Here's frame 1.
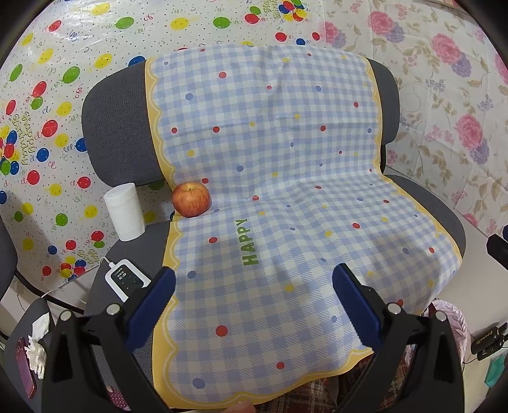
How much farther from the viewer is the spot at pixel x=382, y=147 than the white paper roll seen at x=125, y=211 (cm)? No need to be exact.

~16cm

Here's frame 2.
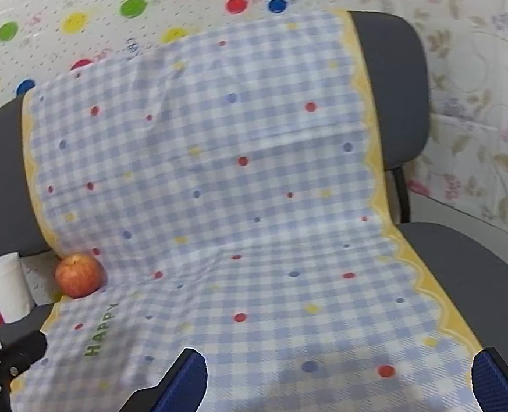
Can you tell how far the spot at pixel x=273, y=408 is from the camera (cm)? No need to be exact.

~28cm

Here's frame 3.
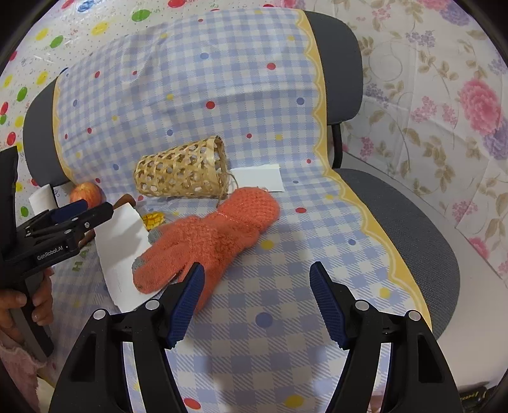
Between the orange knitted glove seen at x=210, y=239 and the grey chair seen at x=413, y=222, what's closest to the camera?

the orange knitted glove

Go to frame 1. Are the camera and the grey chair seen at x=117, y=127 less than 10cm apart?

no

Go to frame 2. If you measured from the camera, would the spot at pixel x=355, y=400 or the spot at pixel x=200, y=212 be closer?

the spot at pixel x=355, y=400

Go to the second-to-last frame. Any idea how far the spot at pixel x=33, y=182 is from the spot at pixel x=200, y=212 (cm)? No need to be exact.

~31cm

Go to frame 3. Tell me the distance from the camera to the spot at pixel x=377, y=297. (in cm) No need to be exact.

~15cm

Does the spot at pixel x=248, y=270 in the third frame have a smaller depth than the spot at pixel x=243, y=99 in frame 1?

yes

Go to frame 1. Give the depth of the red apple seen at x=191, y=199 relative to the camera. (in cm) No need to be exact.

~38cm

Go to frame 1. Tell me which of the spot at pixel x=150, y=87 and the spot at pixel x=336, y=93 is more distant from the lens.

the spot at pixel x=336, y=93

